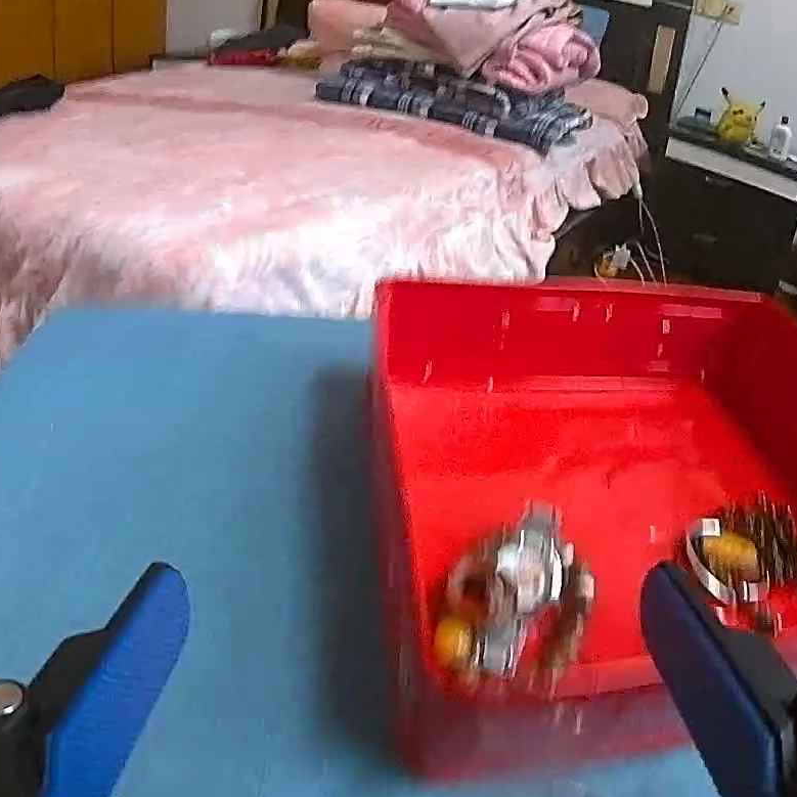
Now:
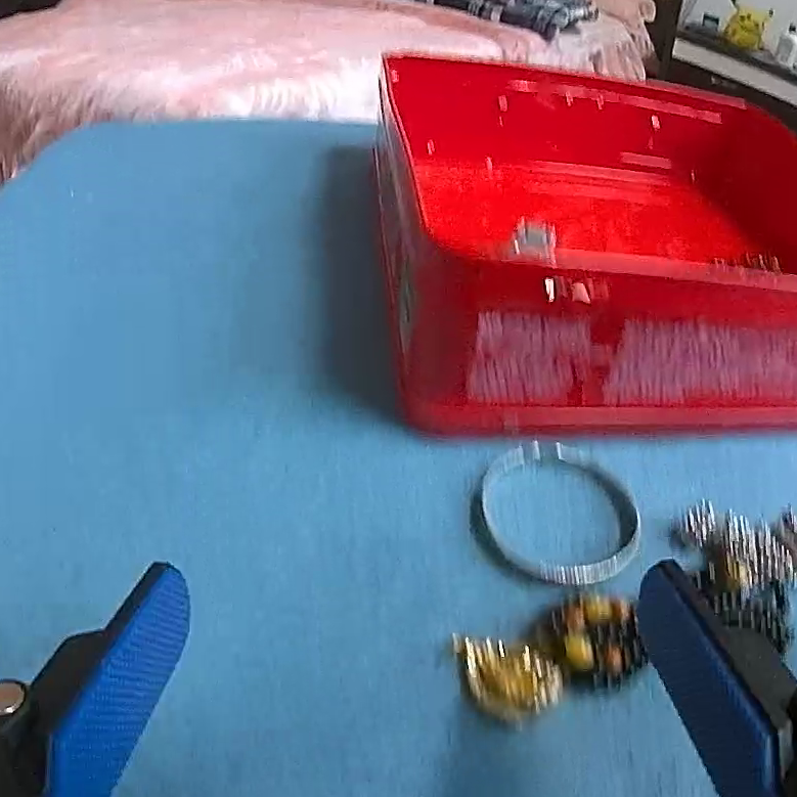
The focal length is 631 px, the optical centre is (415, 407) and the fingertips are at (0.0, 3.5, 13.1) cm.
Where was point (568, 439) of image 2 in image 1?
[564, 771]
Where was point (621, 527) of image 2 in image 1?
out of view
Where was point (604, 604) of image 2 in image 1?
out of view
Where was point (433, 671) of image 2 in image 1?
out of view
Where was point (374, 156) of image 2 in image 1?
[367, 389]
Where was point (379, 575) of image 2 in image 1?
out of view
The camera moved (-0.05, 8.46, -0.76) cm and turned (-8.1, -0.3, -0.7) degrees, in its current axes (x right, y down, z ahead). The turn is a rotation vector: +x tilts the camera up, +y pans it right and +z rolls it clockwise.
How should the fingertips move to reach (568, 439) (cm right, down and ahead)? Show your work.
In image 1: (564, 771)
Lens distortion: too large to triangulate
Depth by eye ≈ 20.2 cm
Right of the camera = (x - centre x) × depth / focal length = (568 - 415) × 20.2 / 631 = 4.9 cm
Down from the camera = (y - centre y) × depth / focal length = (439 - 407) × 20.2 / 631 = 1.0 cm
From the fingertips = (right, down, depth) - fingertips = (4.9, 1.0, 20.2) - (0.0, 3.5, 13.1) = (4.9, -2.5, 7.1) cm
Is that point where the fingertips would close? no
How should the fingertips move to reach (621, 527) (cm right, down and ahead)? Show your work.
In image 1: out of view, so can't triangulate
Depth by eye ≈ 18.0 cm
Right of the camera ≈ 6.2 cm
Down from the camera ≈ 3.6 cm
From the fingertips = (right, down, depth) - fingertips = (6.2, 3.6, 18.0) - (0.0, 3.5, 13.1) = (6.2, 0.1, 4.9) cm
Is that point where the fingertips would close? no
